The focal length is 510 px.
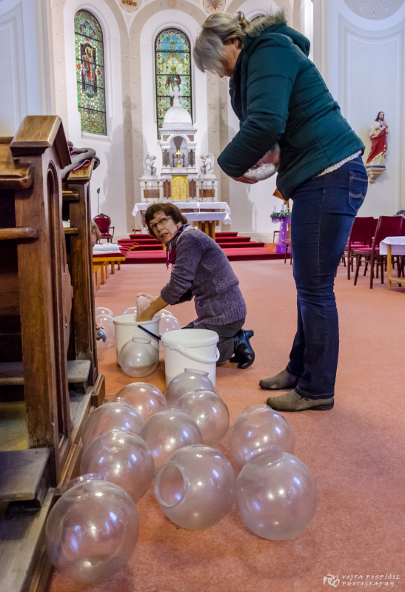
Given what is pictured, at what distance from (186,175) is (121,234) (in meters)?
2.23

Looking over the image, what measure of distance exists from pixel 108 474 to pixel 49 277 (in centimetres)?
47

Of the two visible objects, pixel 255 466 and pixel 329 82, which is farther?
pixel 329 82

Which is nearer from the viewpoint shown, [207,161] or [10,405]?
[10,405]

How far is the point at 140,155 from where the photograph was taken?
43.2 ft

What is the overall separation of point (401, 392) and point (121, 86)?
12578mm

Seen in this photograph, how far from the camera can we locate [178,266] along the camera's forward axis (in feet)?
7.82

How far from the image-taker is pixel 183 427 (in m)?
1.33

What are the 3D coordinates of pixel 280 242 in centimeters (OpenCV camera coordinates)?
(157, -109, 1035)

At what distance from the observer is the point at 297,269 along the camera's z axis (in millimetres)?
1896

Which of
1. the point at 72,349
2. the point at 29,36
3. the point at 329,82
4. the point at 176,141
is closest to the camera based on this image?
the point at 72,349

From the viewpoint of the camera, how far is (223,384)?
91.0 inches

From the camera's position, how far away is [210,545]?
1.11m

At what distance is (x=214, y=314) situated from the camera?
2.48 metres

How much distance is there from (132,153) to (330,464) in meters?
12.5

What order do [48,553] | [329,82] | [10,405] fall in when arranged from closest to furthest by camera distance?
[48,553], [10,405], [329,82]

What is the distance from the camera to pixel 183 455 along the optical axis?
3.67 ft

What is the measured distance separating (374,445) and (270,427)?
465 mm

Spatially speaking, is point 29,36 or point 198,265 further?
point 29,36

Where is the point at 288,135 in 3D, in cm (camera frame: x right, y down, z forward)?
(30, -57, 181)

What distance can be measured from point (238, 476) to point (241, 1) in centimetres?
1432

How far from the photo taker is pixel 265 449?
1352mm

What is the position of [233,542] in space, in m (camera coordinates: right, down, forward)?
(0.07, 0.54, 1.12)
